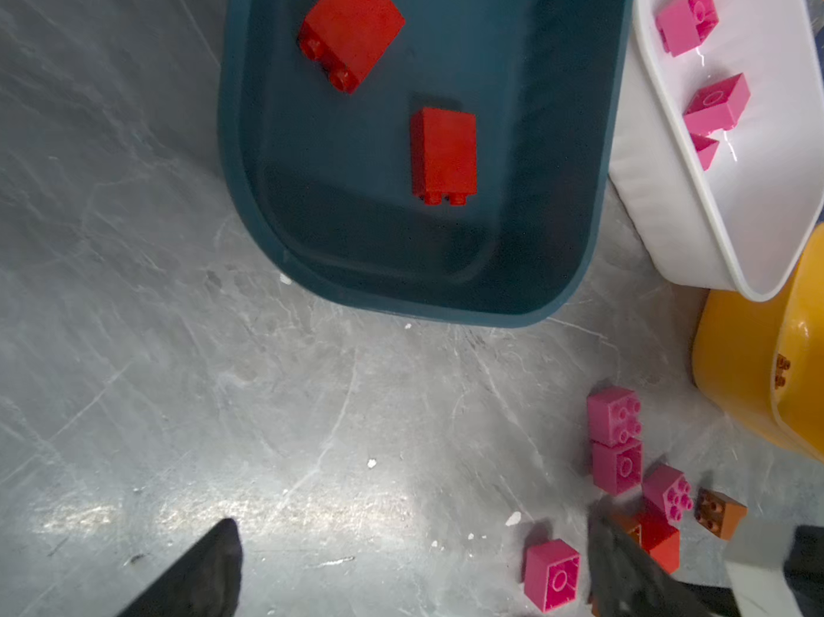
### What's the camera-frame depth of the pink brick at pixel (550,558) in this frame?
26.3 centimetres

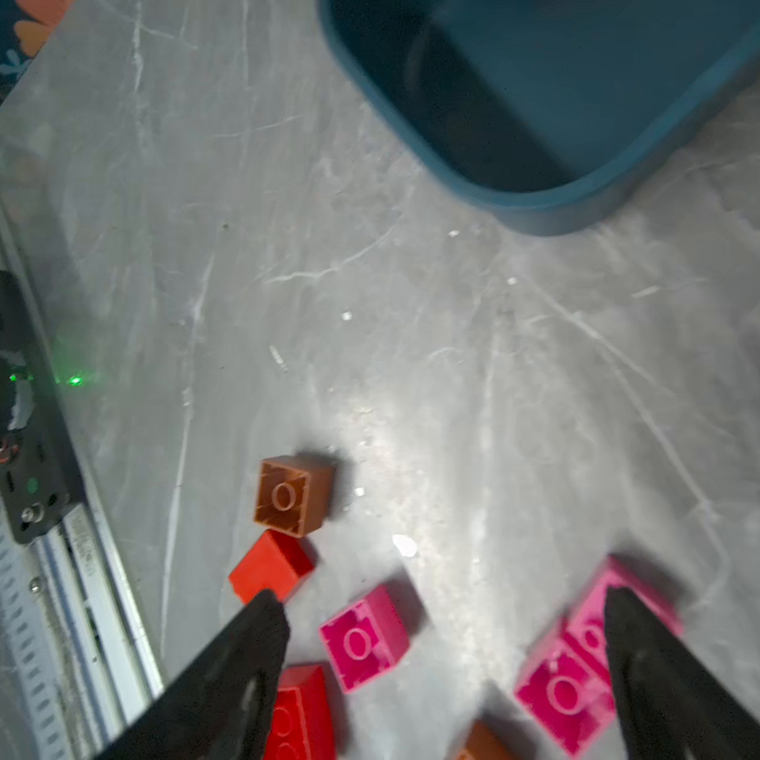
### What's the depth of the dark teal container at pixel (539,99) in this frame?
20.7 centimetres

